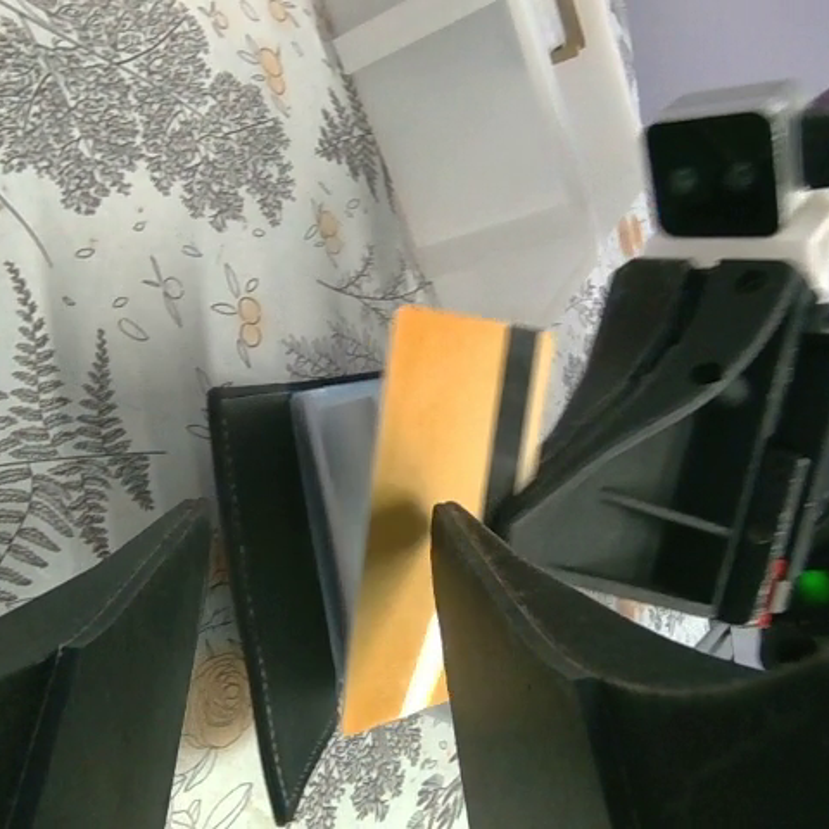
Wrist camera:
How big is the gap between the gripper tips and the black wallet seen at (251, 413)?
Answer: about 37 millimeters
